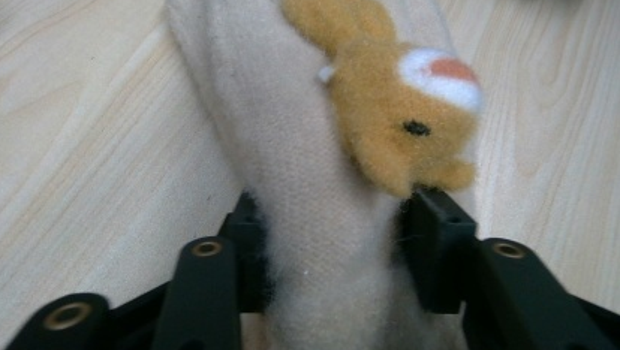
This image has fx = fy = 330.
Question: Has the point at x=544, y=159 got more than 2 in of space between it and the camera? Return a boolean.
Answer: true

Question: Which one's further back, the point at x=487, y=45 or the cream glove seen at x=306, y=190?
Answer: the point at x=487, y=45

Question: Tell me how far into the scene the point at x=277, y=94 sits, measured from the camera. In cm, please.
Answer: approx. 8.5 cm

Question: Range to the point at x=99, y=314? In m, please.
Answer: approx. 0.054 m

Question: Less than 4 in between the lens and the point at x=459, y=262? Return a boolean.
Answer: true

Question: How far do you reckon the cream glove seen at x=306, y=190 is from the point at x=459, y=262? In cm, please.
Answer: approx. 3.9 cm

